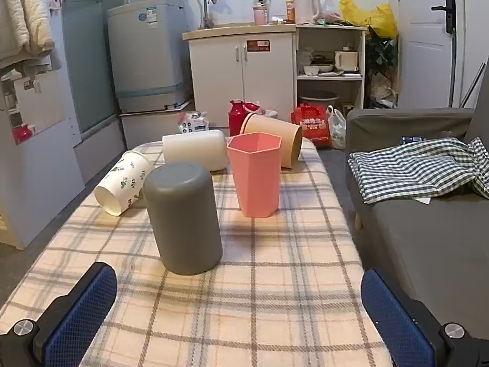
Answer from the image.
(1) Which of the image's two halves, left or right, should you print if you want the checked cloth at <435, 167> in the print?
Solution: right
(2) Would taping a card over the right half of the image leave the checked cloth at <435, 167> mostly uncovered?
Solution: no
